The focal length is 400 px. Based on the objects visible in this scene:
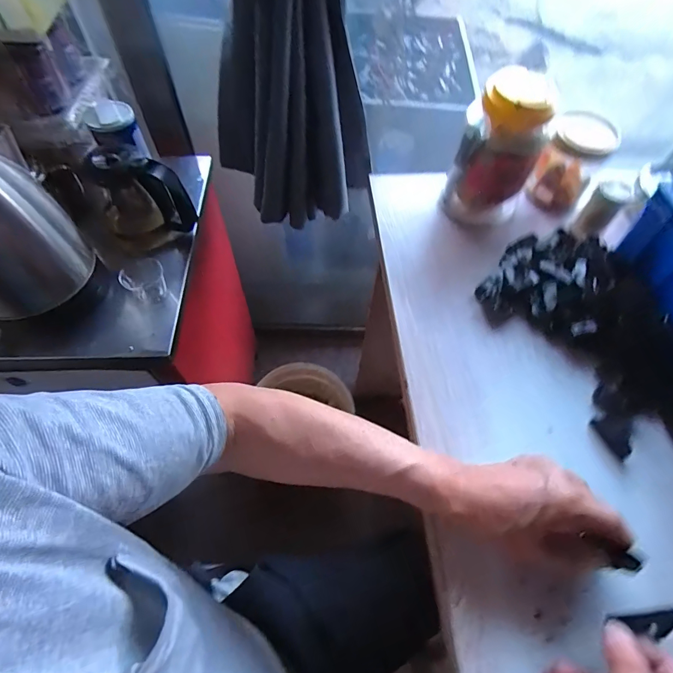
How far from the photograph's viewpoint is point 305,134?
63.9 cm

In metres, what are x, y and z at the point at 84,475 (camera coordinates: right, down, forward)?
(-0.153, 0.084, 0.240)

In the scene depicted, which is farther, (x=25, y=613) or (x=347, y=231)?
(x=347, y=231)

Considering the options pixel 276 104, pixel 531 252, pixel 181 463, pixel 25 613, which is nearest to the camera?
pixel 25 613

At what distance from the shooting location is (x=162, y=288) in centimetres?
55.7

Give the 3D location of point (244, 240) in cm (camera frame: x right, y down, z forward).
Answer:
(-28.4, -29.8, 124.7)

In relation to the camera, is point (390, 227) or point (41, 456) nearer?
point (41, 456)

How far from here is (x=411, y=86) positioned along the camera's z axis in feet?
3.738

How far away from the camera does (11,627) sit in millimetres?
179

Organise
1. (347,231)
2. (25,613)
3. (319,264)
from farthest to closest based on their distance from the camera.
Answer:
(319,264) > (347,231) > (25,613)

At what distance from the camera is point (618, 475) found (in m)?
0.393

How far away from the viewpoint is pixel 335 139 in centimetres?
61.9

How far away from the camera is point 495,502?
0.318m

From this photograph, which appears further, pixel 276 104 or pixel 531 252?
pixel 276 104

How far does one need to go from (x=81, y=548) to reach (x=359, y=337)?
1.117 metres

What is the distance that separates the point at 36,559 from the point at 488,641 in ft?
1.103

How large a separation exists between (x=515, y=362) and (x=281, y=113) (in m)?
0.499

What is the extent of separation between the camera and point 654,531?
364 mm

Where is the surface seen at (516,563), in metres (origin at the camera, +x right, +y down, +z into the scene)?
(0.158, 0.200, 0.339)

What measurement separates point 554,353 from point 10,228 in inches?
24.77

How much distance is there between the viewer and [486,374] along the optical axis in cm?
46.3

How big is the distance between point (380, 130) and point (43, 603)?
3.735 feet

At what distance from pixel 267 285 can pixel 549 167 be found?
973 mm
